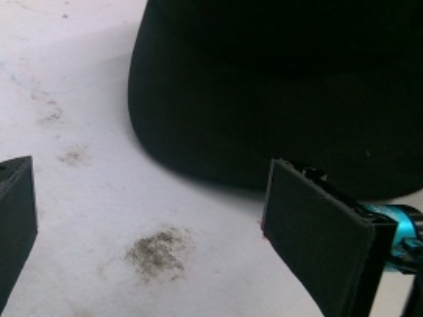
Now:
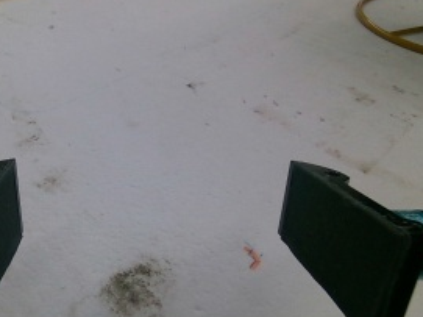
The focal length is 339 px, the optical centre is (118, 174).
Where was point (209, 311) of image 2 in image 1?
[228, 274]
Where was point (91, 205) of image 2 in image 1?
[112, 179]
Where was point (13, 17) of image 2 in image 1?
[26, 5]
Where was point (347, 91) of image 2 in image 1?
hidden
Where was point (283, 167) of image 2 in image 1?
hidden
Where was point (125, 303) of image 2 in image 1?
[150, 265]
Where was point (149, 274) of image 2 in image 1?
[170, 240]
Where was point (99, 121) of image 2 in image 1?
[116, 104]
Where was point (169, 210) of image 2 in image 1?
[186, 186]
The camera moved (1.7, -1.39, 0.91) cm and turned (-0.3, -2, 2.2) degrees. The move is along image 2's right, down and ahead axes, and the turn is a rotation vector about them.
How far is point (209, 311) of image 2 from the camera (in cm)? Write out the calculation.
Match in image 1: (228, 274)
Lens distortion: small
With the camera's turn undone = (228, 274) rotated by (0.3, 2, -2.2) degrees = (245, 269)
Parallax in y = 269 - 311 = -42 px
Pixels from centre = 269 - 174 = 95 px
Depth = (focal length * move down - pixels from centre * move ahead) / parallax = (339 * (-1.39) - 95 * 0.91) / (-42) = (-471.21 - 86.45) / (-42) = -557.66 / (-42) = 13.3 cm
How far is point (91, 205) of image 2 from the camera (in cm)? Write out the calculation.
Match in image 1: (112, 179)
Lens distortion: small
With the camera's turn undone = (112, 179) rotated by (0.3, 2, -2.2) degrees = (124, 177)
Parallax in x = 124 - 91 = 33 px
Pixels from centre = 124 - 118 = 6 px
Depth = (focal length * move right - pixels from centre * move ahead) / parallax = (339 * 1.7 - 6 * 0.91) / 33 = (576.3 - 5.46) / 33 = 570.84 / 33 = 17.3 cm
